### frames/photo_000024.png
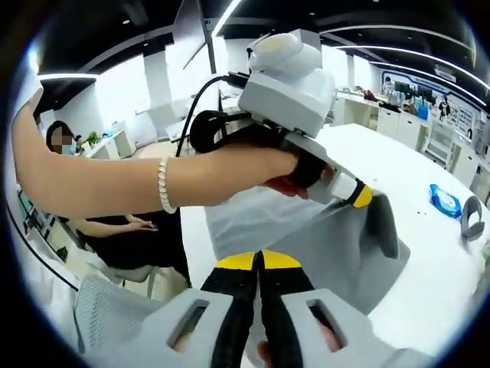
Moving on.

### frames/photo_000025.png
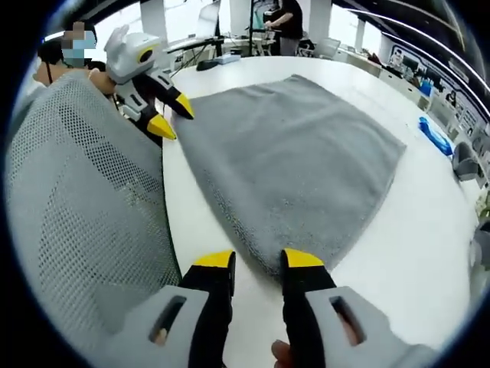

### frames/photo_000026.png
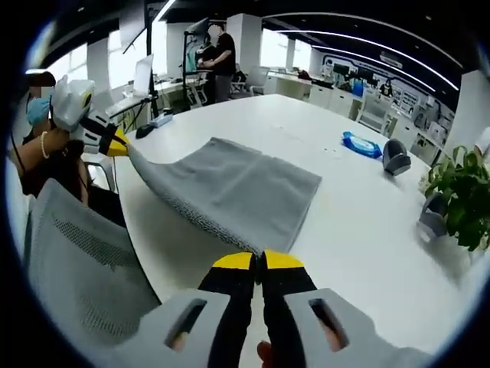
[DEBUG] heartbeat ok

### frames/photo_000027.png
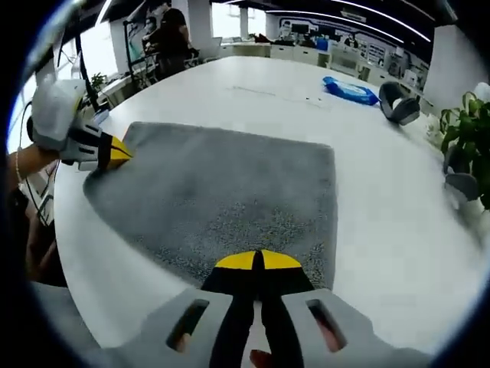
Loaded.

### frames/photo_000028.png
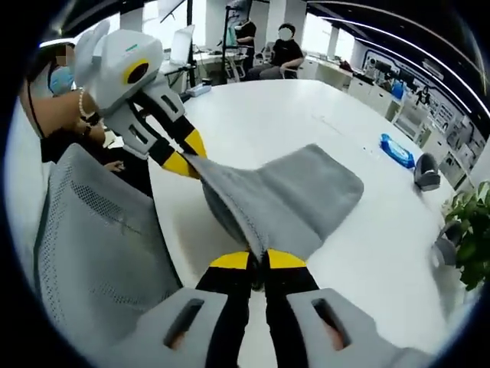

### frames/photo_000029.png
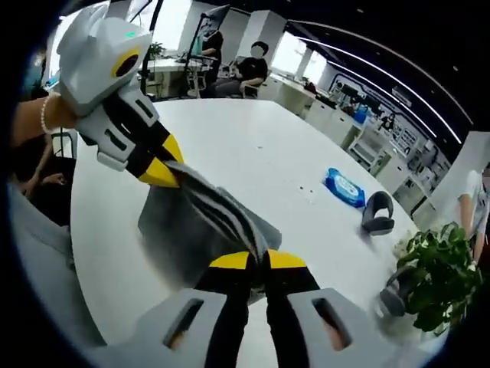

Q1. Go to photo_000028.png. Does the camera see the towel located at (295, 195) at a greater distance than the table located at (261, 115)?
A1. No.

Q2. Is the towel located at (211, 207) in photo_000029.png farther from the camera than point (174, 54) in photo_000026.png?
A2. No.

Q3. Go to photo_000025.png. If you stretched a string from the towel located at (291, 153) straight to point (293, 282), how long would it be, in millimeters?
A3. 156

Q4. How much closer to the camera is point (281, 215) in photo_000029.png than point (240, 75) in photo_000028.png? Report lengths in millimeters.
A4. 1745

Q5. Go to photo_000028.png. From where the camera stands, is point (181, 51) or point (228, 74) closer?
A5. point (181, 51)

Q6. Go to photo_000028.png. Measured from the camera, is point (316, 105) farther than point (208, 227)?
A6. Yes.

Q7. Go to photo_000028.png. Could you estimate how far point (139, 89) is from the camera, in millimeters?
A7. 116

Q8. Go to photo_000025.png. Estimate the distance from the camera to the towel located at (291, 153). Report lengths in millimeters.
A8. 195

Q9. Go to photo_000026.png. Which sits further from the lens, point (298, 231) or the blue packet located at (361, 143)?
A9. blue packet located at (361, 143)

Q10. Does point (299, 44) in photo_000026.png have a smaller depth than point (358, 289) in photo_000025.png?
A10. No.

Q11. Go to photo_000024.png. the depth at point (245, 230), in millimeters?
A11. 347

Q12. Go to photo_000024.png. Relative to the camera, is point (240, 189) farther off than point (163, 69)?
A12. No.

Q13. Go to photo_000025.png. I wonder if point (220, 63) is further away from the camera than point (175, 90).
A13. Yes.

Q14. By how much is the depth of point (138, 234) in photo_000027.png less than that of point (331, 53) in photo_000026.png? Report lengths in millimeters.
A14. 4545

